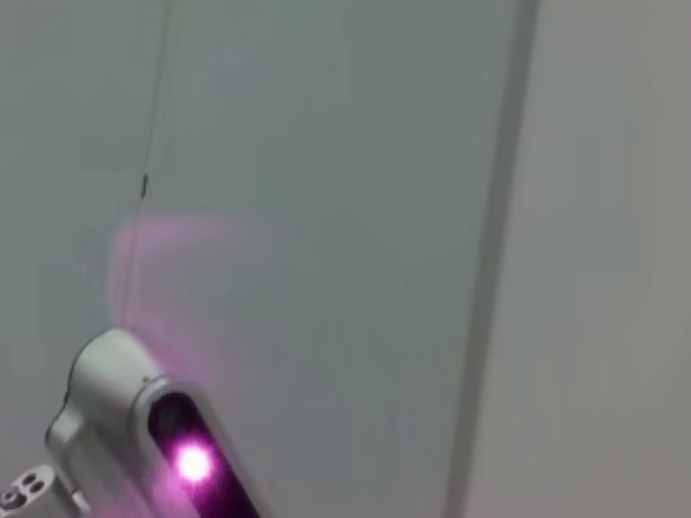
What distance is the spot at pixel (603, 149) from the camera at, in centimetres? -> 100 centimetres
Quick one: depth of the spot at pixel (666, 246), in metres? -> 0.90 metres
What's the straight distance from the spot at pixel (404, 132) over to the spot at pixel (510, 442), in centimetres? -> 29 centimetres
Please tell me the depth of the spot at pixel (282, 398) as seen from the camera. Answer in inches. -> 45 inches
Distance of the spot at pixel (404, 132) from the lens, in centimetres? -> 116 centimetres
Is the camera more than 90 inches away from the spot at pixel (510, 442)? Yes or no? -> no
